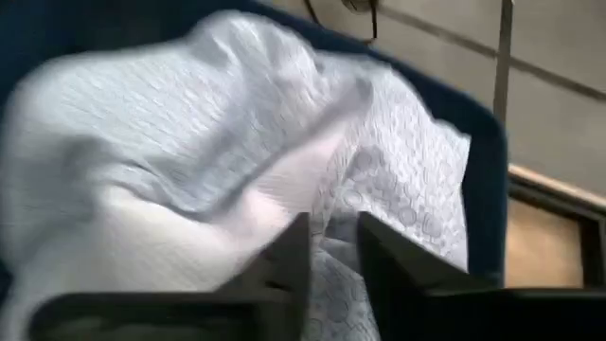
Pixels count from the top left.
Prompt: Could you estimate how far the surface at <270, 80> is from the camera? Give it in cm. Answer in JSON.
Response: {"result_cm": 13.5}

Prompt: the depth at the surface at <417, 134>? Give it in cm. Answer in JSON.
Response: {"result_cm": 12.7}

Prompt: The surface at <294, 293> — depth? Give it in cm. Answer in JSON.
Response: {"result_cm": 6.4}

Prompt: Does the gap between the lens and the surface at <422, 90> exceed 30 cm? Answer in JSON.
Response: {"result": false}

